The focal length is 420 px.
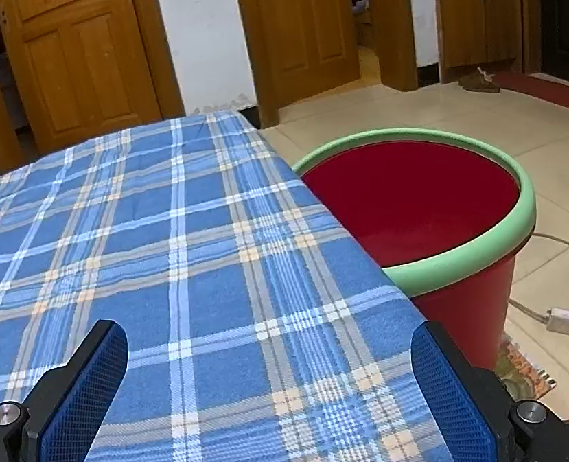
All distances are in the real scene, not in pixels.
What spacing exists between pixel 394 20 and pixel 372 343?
2.416 metres

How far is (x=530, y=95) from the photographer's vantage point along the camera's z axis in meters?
2.034

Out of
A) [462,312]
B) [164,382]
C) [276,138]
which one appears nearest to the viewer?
[164,382]

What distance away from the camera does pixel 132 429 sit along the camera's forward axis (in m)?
0.173

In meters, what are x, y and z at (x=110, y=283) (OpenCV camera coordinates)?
(-0.119, 0.037, 0.272)

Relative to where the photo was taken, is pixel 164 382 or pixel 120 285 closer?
pixel 164 382

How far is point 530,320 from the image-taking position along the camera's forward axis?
0.824 m

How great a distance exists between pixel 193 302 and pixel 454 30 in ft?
8.424

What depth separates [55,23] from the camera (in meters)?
1.758

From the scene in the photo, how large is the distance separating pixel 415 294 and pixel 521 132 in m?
1.765

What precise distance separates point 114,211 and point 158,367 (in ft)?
0.664

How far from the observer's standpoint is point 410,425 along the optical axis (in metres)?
0.157

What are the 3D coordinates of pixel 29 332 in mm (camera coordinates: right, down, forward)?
(-165, 68, 236)

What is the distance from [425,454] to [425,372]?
66 mm

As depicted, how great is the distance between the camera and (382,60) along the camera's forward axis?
2.438m

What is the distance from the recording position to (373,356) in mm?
192

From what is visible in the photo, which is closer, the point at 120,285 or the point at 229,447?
the point at 229,447

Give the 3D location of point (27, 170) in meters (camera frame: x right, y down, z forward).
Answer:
(-0.354, -0.080, 0.503)

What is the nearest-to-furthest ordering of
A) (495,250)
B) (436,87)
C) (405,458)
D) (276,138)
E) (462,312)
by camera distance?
(405,458)
(495,250)
(462,312)
(276,138)
(436,87)

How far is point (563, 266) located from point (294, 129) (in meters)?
1.431

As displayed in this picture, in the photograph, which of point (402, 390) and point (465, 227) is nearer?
point (402, 390)

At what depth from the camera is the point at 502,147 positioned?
5.082 ft

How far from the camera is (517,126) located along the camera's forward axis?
1709 mm
